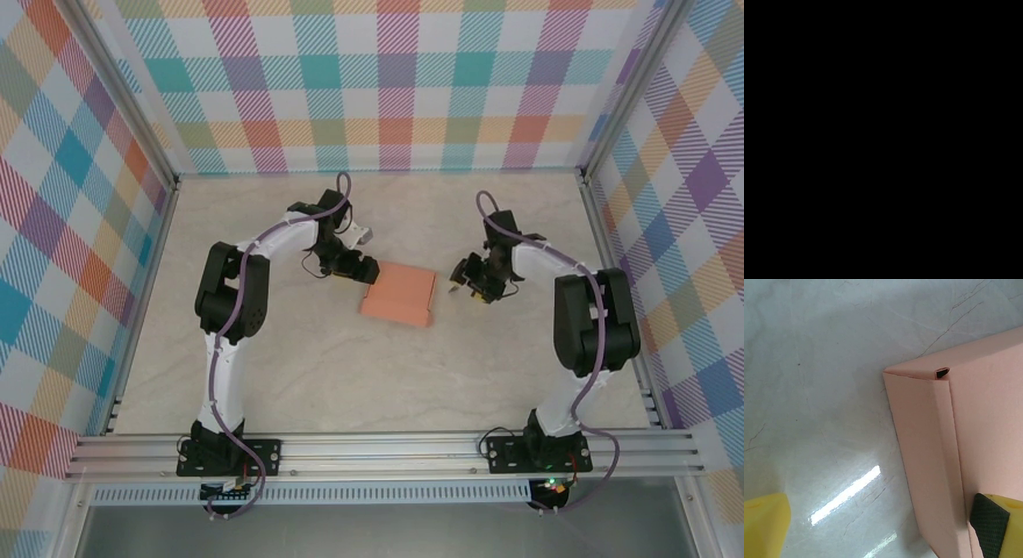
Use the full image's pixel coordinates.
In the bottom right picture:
> need to line up on the box at [1011, 436], how much each way
A rough figure will do.
52 mm right / 26 mm up
> Along the line the hand is pointing, how far ahead of the fingertips does the box at [1011, 436] lie? A rough figure will do.
11 mm
